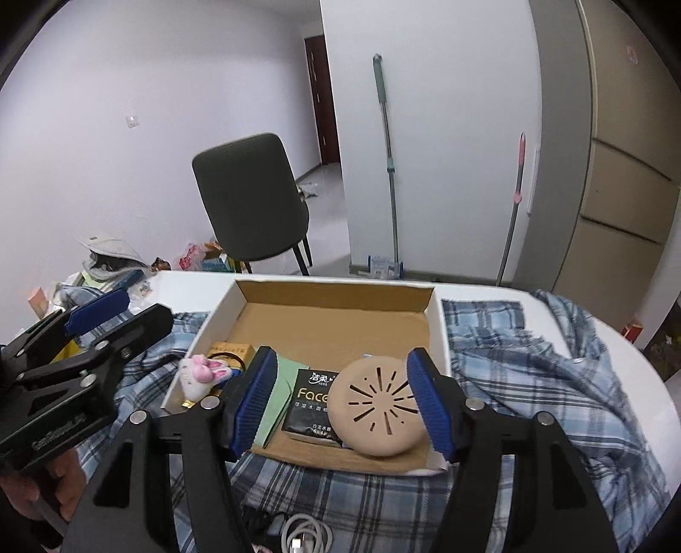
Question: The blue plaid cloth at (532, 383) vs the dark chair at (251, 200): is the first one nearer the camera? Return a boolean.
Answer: True

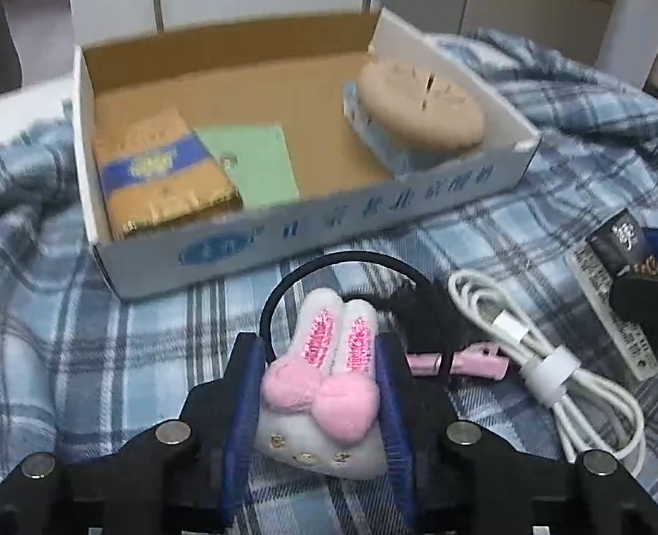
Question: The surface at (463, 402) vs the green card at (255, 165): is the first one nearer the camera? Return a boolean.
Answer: True

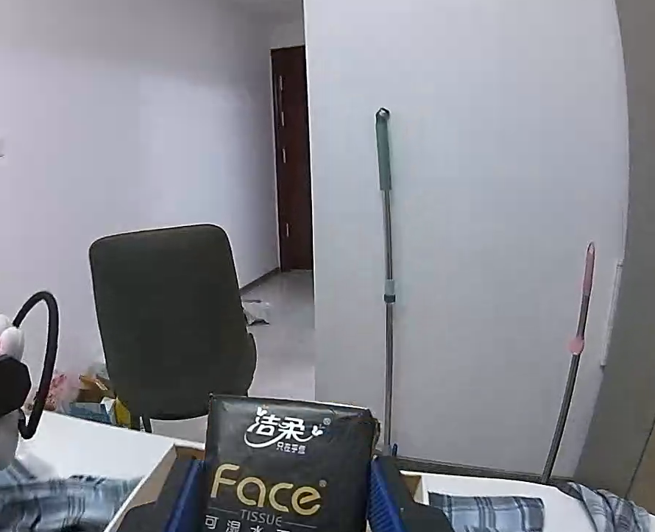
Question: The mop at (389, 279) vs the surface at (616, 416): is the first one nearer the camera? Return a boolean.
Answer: False

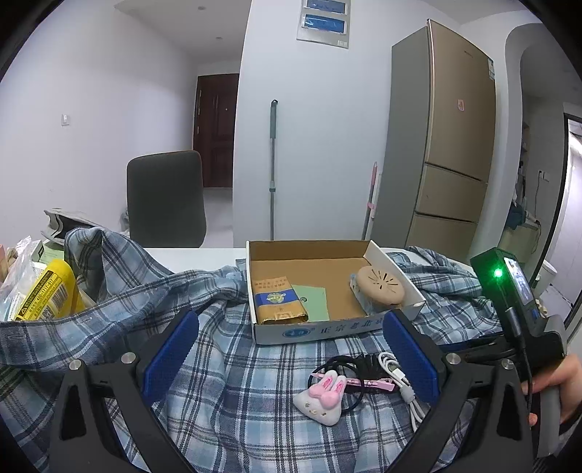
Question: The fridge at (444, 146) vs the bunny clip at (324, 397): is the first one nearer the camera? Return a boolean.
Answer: False

